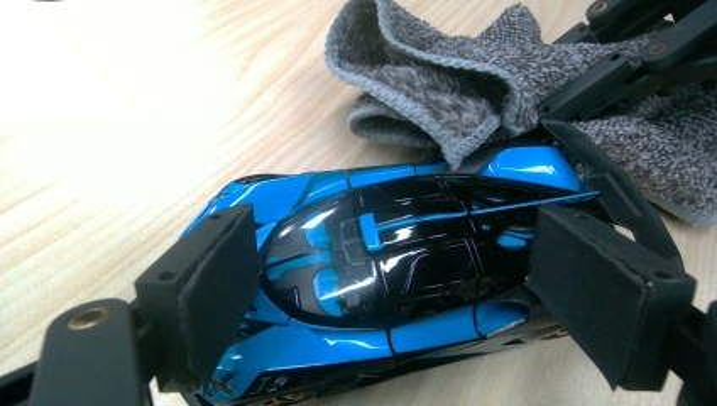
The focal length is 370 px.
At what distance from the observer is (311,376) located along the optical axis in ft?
0.292

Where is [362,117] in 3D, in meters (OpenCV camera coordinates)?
(0.002, -0.035, 0.149)

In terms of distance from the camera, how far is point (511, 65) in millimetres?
135

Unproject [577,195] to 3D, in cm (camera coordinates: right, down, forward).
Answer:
(6.8, -0.3, 11.4)

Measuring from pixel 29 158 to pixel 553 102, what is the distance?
0.677ft

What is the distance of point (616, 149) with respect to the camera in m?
0.139

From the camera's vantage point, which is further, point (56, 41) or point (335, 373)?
point (56, 41)

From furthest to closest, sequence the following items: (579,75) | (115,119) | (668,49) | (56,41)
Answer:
(56,41)
(115,119)
(579,75)
(668,49)

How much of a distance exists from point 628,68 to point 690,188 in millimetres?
59

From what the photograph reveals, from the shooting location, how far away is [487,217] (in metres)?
0.105

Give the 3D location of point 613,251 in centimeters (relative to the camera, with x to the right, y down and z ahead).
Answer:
(4.5, 0.9, 6.5)

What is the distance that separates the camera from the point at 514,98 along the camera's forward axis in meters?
0.123

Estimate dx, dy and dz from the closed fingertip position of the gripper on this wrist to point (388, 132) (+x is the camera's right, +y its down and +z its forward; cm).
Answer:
(0.3, -3.7, 3.9)

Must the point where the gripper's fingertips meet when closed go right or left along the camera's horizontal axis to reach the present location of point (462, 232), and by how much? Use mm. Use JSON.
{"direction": "right", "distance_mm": 19}

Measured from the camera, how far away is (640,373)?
0.060 m

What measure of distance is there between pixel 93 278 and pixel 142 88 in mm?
97

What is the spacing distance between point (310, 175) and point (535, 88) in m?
0.091

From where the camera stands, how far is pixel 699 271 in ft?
0.457

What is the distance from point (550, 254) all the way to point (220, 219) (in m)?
0.073

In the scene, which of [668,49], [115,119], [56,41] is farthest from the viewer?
[56,41]

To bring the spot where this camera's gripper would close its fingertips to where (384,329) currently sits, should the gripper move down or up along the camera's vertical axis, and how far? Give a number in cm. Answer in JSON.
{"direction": "down", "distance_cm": 2.5}

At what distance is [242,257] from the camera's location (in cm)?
8.1

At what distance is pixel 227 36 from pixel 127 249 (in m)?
0.134

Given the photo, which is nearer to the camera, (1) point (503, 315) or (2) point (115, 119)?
(1) point (503, 315)

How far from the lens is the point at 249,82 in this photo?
18.3 cm

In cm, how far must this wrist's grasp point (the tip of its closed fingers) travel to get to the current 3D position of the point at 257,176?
4.5
